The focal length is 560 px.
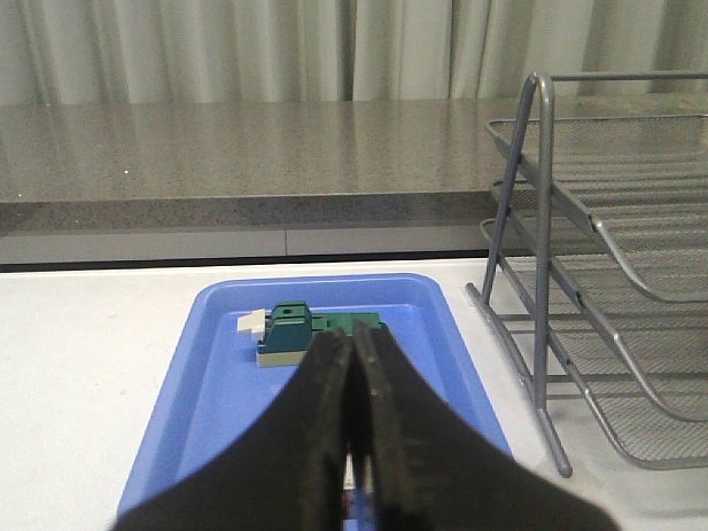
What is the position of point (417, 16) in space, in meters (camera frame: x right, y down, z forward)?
(0.128, -0.505, 1.124)

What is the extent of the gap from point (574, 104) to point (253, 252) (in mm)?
757

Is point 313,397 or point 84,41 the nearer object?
point 313,397

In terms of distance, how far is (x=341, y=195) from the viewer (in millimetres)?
691

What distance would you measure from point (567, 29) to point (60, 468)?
3.873ft

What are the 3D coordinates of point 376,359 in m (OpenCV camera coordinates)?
(0.004, 0.017, 0.103)

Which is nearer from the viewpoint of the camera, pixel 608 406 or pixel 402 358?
pixel 402 358

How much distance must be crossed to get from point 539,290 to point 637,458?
12.8 cm

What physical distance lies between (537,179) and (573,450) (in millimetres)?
213

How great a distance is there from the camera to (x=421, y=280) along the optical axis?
24.45 inches

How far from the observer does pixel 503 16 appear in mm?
1137

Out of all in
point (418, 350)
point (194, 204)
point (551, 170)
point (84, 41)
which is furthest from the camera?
point (84, 41)

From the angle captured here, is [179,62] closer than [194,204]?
No

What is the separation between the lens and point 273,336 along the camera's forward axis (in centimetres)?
51.9

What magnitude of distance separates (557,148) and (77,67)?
3.295 ft

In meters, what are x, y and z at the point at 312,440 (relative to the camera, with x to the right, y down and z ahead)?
(-0.005, 0.023, 0.076)

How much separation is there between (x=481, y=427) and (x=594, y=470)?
0.090 meters

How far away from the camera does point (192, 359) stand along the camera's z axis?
0.512m

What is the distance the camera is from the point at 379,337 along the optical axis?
0.373 feet

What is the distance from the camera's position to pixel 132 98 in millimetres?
1171

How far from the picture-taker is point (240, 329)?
0.523m

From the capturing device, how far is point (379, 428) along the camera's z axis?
0.081 meters

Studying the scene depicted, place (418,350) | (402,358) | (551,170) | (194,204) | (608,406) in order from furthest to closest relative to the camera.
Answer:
(194,204) > (418,350) > (608,406) > (551,170) > (402,358)
